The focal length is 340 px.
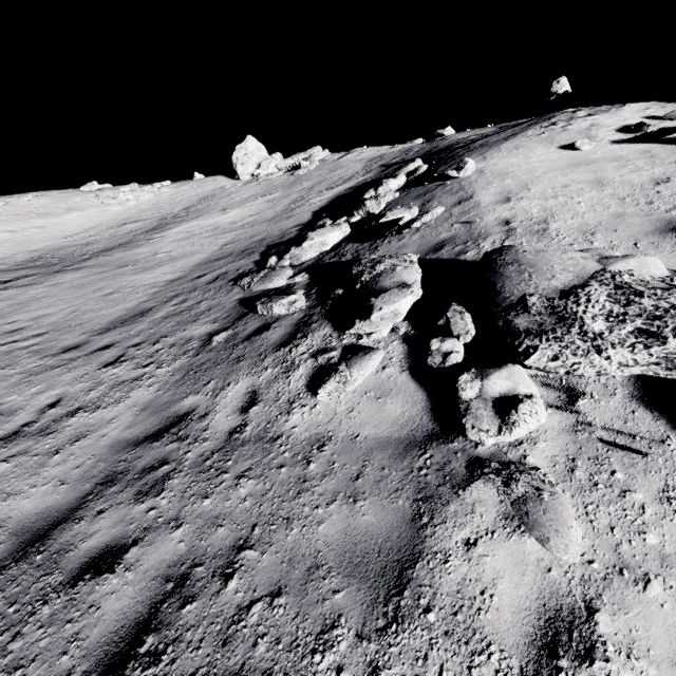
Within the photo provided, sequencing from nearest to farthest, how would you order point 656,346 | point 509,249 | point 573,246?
point 656,346
point 509,249
point 573,246

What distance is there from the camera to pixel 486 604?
2.51m

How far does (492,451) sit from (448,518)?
0.92 meters

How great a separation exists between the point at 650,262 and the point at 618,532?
10.2ft

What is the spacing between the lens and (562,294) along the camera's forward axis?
4055mm

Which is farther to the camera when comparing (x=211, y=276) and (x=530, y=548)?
(x=211, y=276)

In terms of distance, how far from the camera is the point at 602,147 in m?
9.91

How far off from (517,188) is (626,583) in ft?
27.4

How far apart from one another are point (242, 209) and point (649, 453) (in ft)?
67.8

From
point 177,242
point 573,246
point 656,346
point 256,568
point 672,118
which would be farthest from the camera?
point 177,242

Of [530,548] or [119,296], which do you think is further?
[119,296]

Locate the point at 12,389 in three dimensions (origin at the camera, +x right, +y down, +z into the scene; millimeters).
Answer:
(-6752, 1062, 7004)

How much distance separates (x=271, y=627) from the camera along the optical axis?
263cm

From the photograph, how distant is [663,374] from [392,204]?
873 centimetres

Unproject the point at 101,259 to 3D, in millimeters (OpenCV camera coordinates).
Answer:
(-11710, -3903, 16766)

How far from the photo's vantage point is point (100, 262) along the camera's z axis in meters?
16.3

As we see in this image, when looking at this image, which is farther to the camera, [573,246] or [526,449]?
[573,246]

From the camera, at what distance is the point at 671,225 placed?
5969 mm

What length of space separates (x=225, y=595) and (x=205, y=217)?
2119cm

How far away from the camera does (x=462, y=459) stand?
356 cm

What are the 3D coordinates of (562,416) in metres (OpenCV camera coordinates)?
(2.45, 0.86, 3.69)

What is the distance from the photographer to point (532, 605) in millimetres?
2467

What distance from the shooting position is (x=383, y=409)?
4348 millimetres
